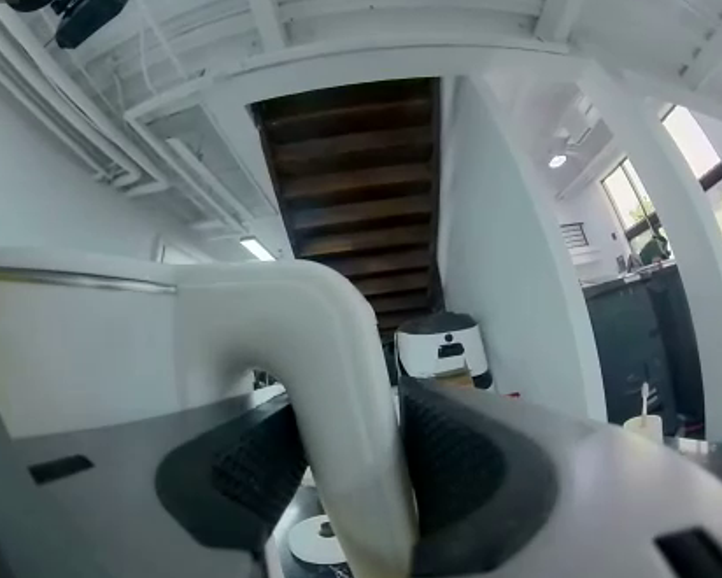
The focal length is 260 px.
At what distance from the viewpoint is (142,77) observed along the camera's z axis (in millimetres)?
1132

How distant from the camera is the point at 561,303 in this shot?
96.5cm

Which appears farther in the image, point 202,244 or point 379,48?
point 202,244

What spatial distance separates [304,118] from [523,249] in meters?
1.579

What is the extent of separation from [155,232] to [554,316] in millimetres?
3174

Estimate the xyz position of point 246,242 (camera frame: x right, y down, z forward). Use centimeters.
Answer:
(-142.2, -55.9, 308.0)

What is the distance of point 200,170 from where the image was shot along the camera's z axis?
1.813 meters

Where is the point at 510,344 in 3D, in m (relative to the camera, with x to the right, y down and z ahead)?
(0.877, 0.337, 1.447)

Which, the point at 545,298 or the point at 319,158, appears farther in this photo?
the point at 319,158

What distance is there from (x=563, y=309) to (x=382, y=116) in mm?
1598

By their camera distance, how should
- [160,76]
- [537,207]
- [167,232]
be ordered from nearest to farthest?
[537,207] → [160,76] → [167,232]

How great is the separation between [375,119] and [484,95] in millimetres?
751

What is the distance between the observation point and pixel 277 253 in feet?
13.232

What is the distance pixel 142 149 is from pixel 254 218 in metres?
1.531

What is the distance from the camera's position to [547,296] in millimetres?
1056

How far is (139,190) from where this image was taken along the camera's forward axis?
1.743 meters

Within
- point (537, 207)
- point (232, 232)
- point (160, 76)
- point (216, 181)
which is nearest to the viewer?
point (537, 207)

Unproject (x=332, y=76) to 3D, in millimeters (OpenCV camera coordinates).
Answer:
(-163, -1224, 1244)

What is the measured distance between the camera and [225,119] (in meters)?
1.430

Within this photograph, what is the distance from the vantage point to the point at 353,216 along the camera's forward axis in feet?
6.934

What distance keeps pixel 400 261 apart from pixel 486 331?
104.0 cm

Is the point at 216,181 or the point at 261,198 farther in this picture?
the point at 261,198

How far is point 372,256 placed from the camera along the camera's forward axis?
2.518 m
